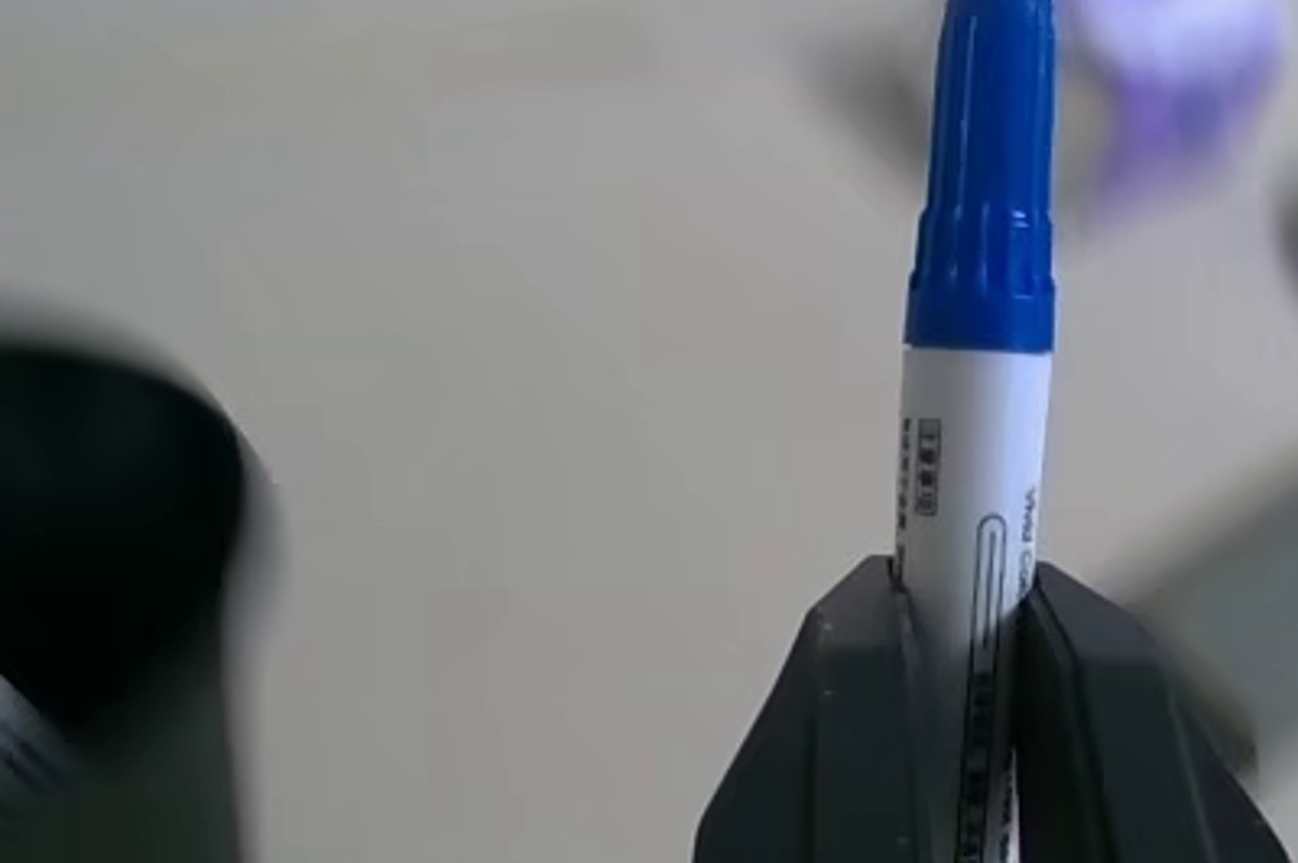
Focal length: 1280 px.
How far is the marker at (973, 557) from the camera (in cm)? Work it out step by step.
True span ≈ 1.2 cm
Edge pixels: (896, 553), (1032, 561)
Apparent span = √((1032 − 896)² + (561 − 553)²) = 136 px
Depth = focal length × true span / apparent span = 1280 × 1.2 / 136 = 11.3 cm
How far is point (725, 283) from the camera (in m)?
0.388
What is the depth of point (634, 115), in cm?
43.3
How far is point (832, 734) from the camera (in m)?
0.095
